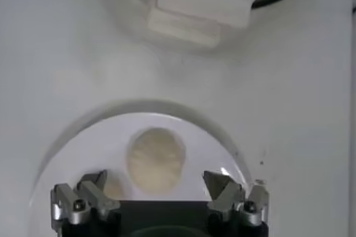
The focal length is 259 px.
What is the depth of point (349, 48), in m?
0.433
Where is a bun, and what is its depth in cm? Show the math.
Location: (157, 159)
Opposite edges: (146, 192), (162, 128)
Size in pixels = sqrt((162 - 146)**2 + (192 - 128)**2) = 66 px
Actual size ~ 9.6 cm
Distance from the camera = focal length * actual size / size in pixels = 259 * 9.6 / 66 = 37.7 cm
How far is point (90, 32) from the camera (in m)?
0.398
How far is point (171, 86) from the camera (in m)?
0.398
